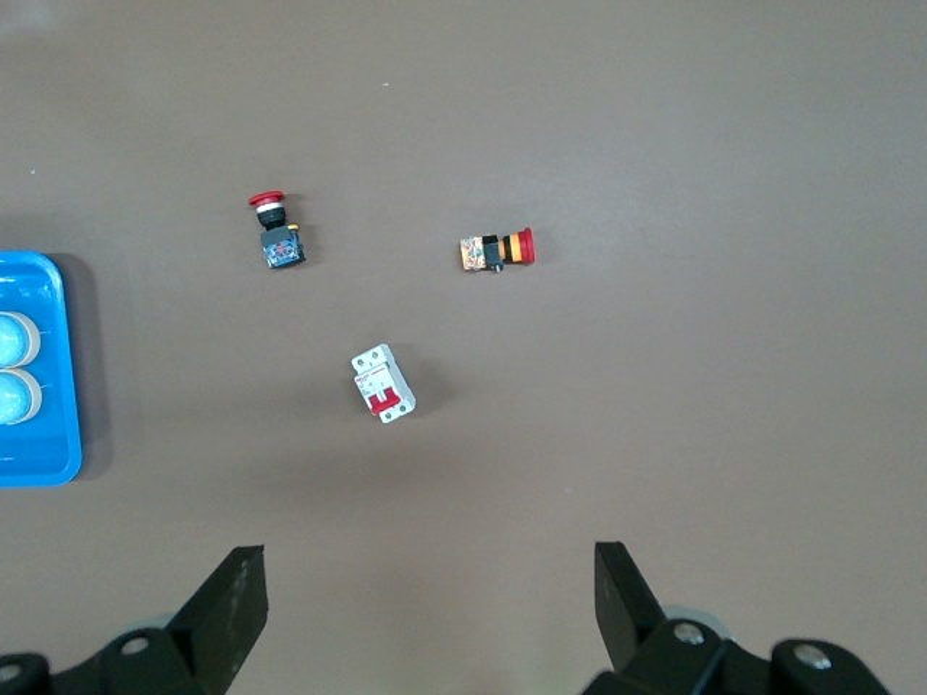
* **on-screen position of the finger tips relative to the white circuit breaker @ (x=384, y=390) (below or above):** below
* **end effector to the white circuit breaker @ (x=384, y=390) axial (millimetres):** 407
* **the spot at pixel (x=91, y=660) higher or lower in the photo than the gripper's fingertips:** lower
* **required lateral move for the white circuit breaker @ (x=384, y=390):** left
